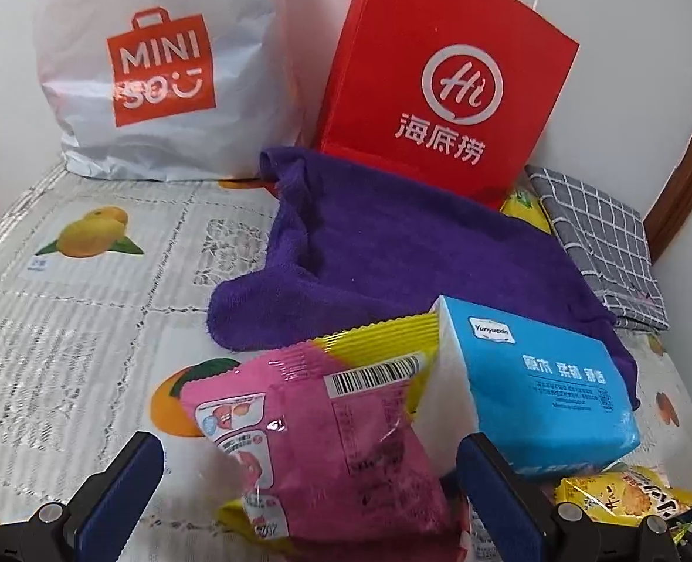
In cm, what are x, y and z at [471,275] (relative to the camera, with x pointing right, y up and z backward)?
(11.6, 0.8, -32.3)

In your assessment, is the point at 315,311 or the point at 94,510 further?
the point at 315,311

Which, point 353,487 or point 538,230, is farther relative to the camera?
point 538,230

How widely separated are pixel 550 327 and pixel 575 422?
66 mm

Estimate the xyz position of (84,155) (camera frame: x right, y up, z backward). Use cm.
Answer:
(-24.3, 13.2, -26.5)

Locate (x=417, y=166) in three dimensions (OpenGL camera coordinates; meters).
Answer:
(0.076, 0.121, -0.361)

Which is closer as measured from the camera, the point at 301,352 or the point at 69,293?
the point at 301,352

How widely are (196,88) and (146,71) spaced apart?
0.048 m

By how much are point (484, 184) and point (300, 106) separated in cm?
21.4

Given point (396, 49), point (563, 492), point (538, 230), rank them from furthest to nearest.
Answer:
point (538, 230), point (396, 49), point (563, 492)

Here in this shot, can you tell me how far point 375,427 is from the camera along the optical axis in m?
0.106

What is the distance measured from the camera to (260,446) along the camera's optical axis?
0.339 feet

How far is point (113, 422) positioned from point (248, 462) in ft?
0.274

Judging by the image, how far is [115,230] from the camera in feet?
0.755

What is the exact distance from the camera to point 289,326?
0.190 metres

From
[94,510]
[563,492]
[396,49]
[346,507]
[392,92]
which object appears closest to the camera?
[94,510]

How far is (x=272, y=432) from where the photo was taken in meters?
0.106

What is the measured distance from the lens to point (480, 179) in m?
0.373

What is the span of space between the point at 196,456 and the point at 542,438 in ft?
0.517

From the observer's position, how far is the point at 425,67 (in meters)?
0.289

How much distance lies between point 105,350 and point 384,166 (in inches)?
11.93

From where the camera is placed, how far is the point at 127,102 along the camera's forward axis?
23.5 cm

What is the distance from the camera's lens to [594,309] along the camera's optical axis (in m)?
0.317
